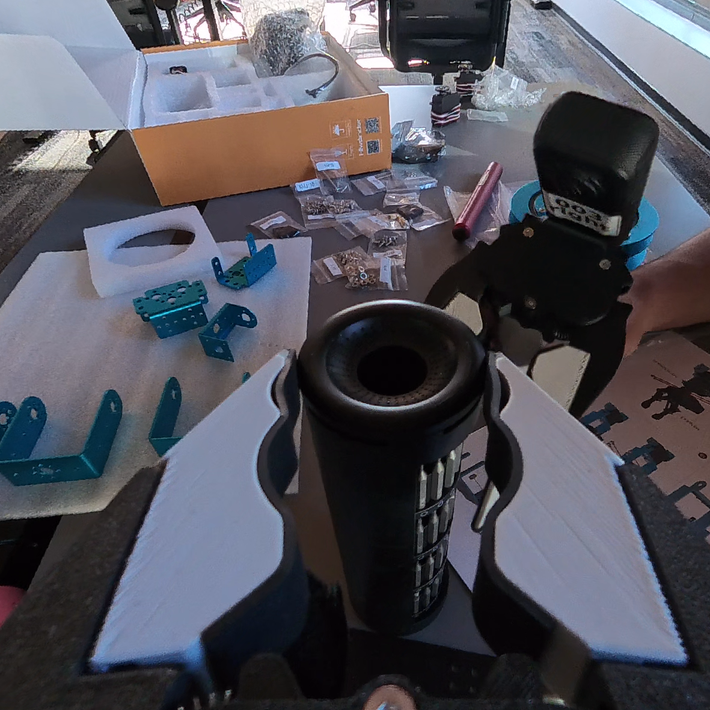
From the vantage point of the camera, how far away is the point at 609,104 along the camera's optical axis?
0.585ft

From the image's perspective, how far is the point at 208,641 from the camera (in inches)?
2.40

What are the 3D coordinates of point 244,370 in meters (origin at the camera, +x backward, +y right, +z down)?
(-0.397, -0.085, 0.015)

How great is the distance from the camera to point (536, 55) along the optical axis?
3721mm

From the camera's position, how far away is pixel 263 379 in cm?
11.9

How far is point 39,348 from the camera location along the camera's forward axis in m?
0.432

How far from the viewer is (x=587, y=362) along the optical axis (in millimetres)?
231

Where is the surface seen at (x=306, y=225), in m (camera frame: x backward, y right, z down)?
(-0.561, -0.049, -0.140)

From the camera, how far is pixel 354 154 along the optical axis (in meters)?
0.626

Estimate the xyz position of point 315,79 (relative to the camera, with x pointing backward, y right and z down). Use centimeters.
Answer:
(-71.7, -4.7, -37.3)

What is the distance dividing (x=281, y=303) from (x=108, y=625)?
40.2 centimetres

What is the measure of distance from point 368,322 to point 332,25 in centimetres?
518.4

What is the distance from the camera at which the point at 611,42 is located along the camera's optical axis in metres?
3.510

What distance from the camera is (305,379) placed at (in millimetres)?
135
